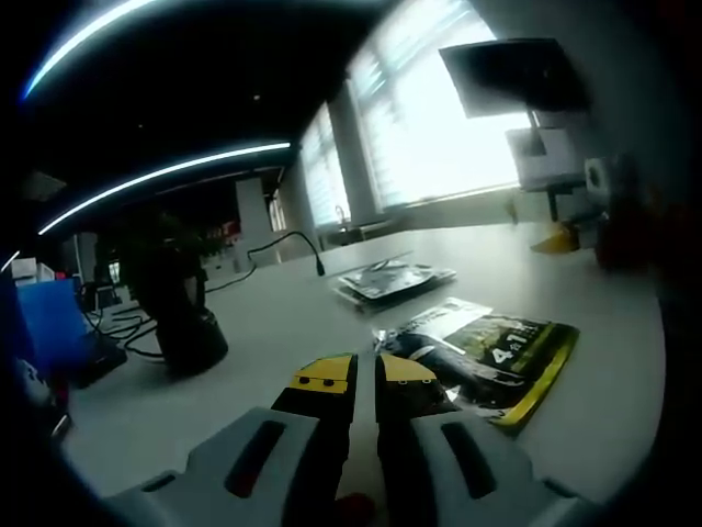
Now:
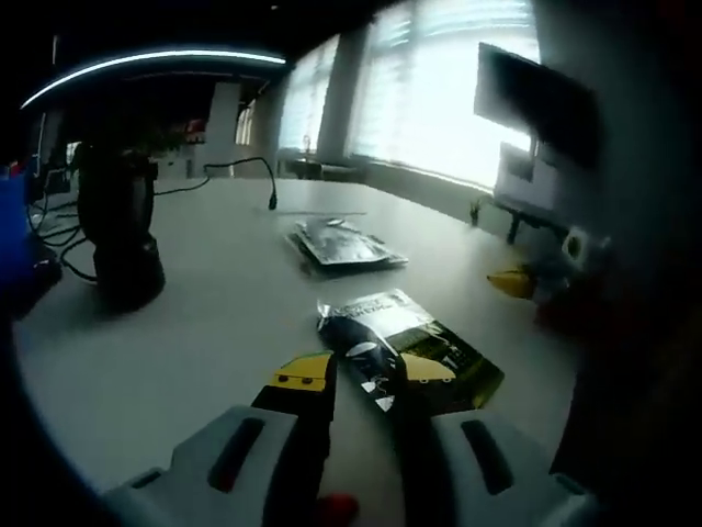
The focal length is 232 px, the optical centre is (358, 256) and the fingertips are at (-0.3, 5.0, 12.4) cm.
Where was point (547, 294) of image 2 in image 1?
[593, 235]
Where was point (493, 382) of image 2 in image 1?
[568, 341]
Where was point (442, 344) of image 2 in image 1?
[505, 326]
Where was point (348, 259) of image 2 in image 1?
[396, 289]
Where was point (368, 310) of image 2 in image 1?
[423, 322]
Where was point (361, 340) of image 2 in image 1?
[418, 347]
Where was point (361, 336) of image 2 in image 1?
[418, 344]
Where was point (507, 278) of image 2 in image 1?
[547, 239]
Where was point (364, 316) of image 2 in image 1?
[420, 328]
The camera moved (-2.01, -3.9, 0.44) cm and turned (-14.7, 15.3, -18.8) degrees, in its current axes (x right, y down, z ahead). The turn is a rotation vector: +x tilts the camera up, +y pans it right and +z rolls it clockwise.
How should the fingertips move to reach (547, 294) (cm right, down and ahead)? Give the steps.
In image 1: (593, 235)
Lens distortion: too large to triangulate
Depth ≈ 22.1 cm
Right of the camera ≈ 24.4 cm
Down from the camera ≈ 4.9 cm
Offset = (right, down, depth) - fingertips = (24.4, 4.9, 22.1) - (-0.3, 5.0, 12.4) = (24.7, -0.1, 9.7) cm
Would closing now pinch that exact spot? no
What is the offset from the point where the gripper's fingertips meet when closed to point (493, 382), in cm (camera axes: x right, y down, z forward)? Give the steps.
In image 1: (568, 341)
Lens distortion: too large to triangulate
Depth ≈ 15.0 cm
Right of the camera ≈ 11.4 cm
Down from the camera ≈ 10.6 cm
Offset = (right, down, depth) - fingertips = (11.4, 10.6, 15.0) - (-0.3, 5.0, 12.4) = (11.7, 5.6, 2.6) cm
Would closing now pinch that exact spot? no
